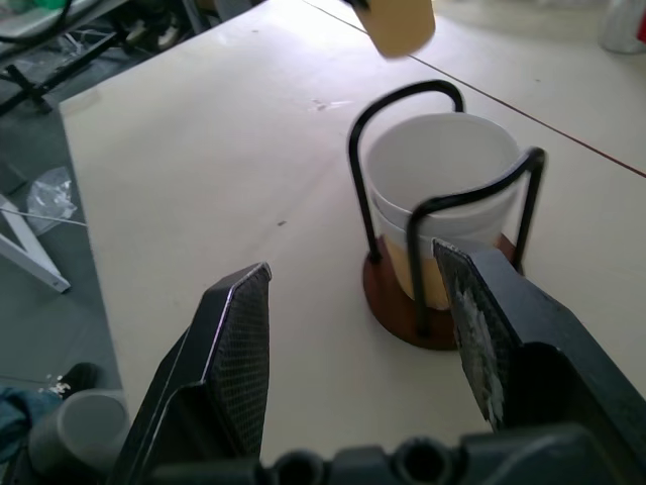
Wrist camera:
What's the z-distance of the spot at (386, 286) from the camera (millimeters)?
Maybe 266mm.
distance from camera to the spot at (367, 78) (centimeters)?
It's 46cm away.
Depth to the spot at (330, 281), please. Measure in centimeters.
Somewhere near 28cm.
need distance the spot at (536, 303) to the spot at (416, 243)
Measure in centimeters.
~11cm
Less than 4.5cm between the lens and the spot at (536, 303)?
No.
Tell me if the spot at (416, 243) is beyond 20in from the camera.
No.
